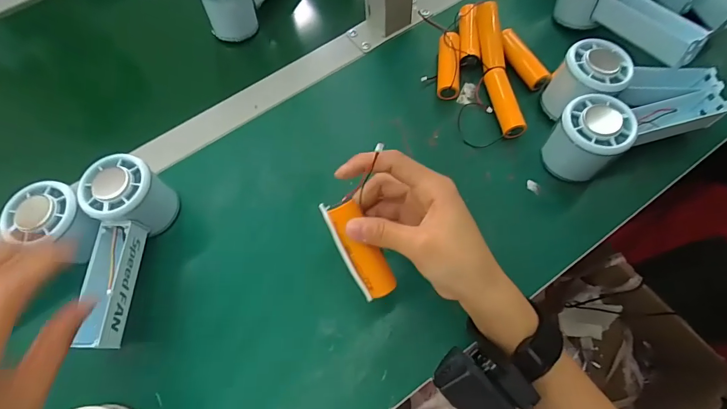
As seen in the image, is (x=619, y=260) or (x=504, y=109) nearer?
(x=504, y=109)

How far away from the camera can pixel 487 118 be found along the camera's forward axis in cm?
38.3

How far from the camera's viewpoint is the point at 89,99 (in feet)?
3.162

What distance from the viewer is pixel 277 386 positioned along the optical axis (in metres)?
0.302

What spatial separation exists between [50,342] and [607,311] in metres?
0.855

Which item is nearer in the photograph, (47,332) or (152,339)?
(47,332)

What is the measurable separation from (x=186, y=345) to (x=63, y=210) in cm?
14.6

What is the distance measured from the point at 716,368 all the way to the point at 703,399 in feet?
0.238

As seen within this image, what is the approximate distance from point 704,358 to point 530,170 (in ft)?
1.869

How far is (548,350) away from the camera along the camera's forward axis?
0.244m

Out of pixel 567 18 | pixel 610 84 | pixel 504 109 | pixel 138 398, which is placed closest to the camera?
pixel 138 398

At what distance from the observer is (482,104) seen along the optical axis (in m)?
0.387

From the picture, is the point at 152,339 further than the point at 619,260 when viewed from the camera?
No

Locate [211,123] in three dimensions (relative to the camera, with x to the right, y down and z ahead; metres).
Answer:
(-0.157, -0.084, 0.391)

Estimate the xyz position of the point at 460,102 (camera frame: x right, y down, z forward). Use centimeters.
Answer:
(10.1, -10.5, 39.0)

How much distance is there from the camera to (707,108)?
0.342 m

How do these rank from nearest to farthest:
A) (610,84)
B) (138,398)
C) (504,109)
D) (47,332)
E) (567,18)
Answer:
(47,332) < (138,398) < (610,84) < (504,109) < (567,18)

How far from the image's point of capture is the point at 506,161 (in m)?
0.363

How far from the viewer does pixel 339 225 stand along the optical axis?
259 millimetres

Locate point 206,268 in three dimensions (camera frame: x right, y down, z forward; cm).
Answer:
(-14.4, 5.8, 34.6)

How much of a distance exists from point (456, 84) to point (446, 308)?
21.8 cm

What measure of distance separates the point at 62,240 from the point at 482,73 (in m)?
0.408

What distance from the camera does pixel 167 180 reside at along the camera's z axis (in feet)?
1.183
